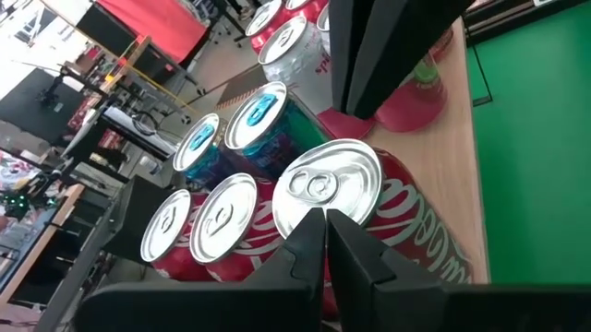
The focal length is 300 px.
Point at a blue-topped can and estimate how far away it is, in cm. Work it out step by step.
Position in the image: (275, 130)
Edge pixels: (246, 159), (302, 105)
Apparent span = √((302 − 246)² + (159 − 105)²) = 78 px
Actual span ≈ 4.6 cm
Distance = focal length × actual span / apparent span = 300 × 4.6 / 78 = 17.7 cm
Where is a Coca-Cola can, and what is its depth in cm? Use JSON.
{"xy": [236, 239], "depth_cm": 14.7}
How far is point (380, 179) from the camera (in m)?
0.110
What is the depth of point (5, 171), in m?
3.196
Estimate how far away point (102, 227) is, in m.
2.133
